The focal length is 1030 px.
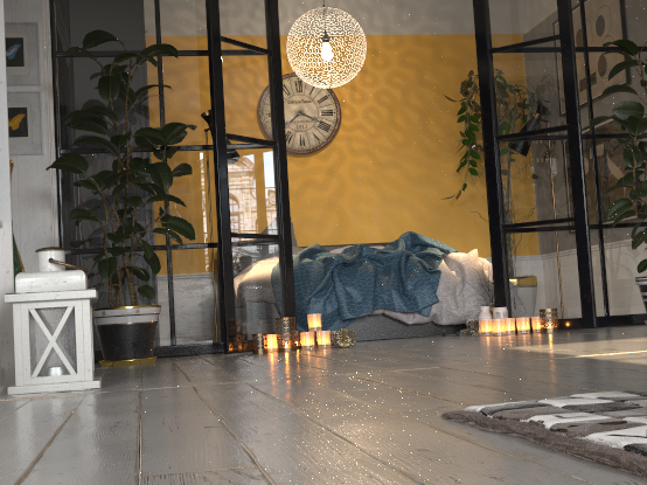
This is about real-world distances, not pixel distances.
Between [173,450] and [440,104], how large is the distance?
7.83 m

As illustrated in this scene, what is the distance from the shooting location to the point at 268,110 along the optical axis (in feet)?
20.0

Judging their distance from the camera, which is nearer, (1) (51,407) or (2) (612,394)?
(2) (612,394)

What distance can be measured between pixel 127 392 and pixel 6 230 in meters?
1.01

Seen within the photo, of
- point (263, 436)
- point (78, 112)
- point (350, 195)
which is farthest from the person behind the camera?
point (350, 195)

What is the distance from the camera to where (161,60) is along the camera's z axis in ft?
20.1

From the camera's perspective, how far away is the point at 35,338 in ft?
11.2

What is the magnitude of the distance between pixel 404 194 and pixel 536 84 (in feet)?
9.60

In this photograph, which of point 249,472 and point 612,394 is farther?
point 612,394

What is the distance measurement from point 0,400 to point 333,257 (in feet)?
12.2

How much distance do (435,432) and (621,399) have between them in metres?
0.32

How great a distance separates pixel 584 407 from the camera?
63.2 inches

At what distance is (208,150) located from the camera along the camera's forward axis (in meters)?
6.14

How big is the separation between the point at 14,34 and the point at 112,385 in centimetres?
301

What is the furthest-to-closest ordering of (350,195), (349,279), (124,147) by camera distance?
(350,195), (349,279), (124,147)

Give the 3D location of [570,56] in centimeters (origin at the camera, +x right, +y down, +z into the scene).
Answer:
(148, -111, 611)

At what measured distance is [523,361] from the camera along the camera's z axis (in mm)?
3358

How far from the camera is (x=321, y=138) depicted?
894cm

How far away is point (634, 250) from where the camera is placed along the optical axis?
656 cm

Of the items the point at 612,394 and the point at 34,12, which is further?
the point at 34,12

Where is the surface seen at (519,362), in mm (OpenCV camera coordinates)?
(631, 387, 3314)

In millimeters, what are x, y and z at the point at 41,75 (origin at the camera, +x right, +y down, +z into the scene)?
(-1583, -940, 5858)

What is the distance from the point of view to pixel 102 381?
12.6 ft
